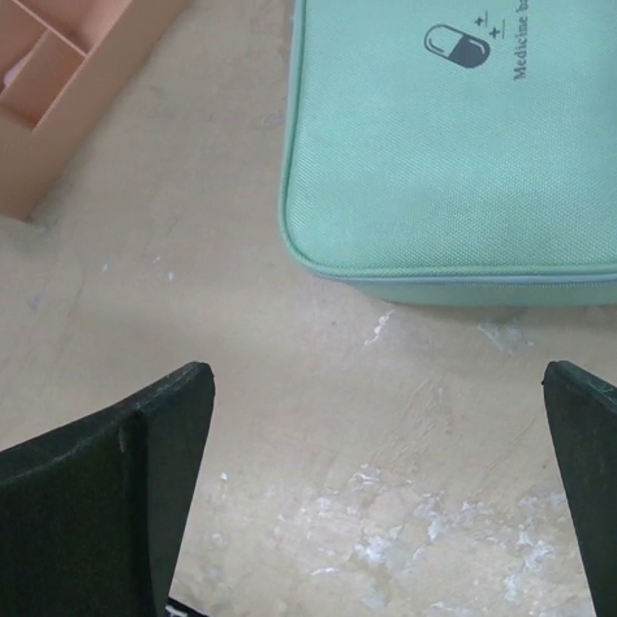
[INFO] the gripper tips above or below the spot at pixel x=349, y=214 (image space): below
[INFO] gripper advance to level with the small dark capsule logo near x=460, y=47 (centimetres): 21.5
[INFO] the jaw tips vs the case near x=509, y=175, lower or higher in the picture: lower
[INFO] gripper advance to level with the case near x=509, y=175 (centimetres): 14.5
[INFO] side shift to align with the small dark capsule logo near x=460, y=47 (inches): right by 1.6
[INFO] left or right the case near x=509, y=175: right
